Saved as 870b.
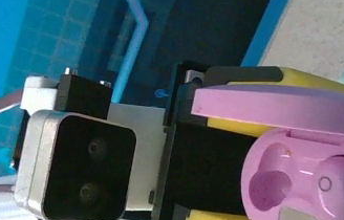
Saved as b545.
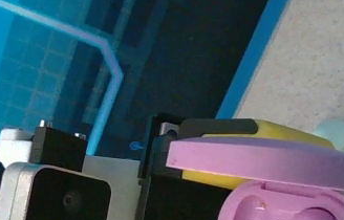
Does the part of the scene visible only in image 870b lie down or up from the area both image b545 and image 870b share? down
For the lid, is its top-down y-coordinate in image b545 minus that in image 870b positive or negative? positive
